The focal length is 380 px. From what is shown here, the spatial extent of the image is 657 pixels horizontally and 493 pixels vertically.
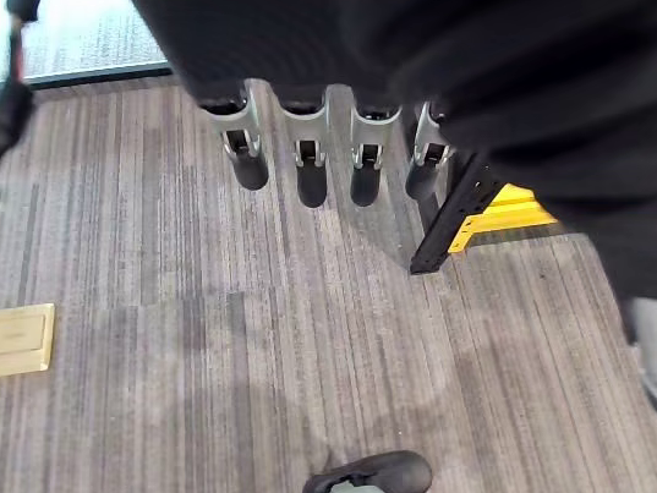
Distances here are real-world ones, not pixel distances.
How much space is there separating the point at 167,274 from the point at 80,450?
28.8 cm

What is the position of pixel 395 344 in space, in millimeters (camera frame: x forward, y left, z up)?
(601, -108, -158)

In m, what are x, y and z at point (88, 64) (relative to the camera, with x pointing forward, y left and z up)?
(0.841, 0.503, 0.381)

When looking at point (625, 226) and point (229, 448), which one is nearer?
point (625, 226)

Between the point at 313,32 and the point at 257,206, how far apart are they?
0.642m

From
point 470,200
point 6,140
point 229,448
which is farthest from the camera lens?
point 229,448

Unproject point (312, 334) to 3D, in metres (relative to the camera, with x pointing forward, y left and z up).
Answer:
(0.609, 0.025, -0.144)

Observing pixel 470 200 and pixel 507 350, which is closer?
pixel 470 200

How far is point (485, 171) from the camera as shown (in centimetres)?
38.0

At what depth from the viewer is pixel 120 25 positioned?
88.0 cm

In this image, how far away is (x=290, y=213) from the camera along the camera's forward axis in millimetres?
693

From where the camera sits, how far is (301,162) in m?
0.172

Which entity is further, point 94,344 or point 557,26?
point 94,344

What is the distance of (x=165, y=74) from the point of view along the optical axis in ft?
2.697

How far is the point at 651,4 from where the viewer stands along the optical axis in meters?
0.040

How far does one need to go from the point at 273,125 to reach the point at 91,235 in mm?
387

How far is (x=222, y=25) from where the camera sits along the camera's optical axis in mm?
70

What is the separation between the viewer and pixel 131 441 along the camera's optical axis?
0.556m

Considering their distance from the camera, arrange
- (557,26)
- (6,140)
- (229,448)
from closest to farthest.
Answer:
(557,26) < (6,140) < (229,448)

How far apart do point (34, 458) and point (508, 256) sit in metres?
0.805

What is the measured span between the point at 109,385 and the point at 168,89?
0.573m

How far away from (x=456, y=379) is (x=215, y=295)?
1.352ft

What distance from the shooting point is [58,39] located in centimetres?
86.5
